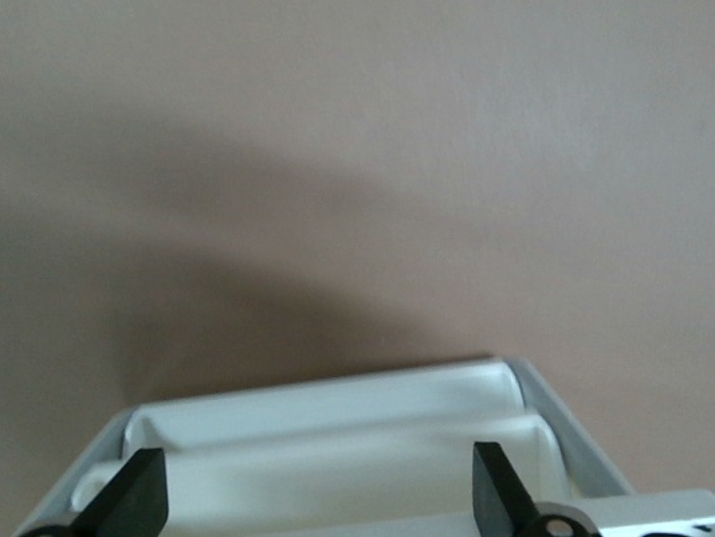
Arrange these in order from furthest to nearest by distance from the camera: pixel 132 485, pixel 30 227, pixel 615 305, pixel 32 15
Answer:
pixel 615 305
pixel 30 227
pixel 32 15
pixel 132 485

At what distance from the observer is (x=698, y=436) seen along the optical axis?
38.6 cm

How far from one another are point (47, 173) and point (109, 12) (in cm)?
10.5

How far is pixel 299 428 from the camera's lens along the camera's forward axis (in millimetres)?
350

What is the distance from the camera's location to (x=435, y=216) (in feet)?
1.106

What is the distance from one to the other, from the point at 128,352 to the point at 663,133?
0.381 m

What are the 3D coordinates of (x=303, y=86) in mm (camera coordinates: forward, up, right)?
(314, 111, -33)

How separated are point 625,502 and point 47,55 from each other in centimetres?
36.9

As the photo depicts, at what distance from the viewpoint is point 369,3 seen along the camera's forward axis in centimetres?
30.3

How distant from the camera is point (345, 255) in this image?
342 millimetres

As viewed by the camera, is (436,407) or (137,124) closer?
(137,124)

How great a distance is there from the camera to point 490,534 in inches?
5.25

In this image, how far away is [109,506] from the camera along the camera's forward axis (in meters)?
0.118

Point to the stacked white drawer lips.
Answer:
(325,496)

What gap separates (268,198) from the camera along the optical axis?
33.1 cm

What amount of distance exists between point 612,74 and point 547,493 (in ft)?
0.814

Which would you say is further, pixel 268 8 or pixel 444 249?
pixel 444 249

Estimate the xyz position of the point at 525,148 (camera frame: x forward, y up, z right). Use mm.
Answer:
(327, 76, 106)
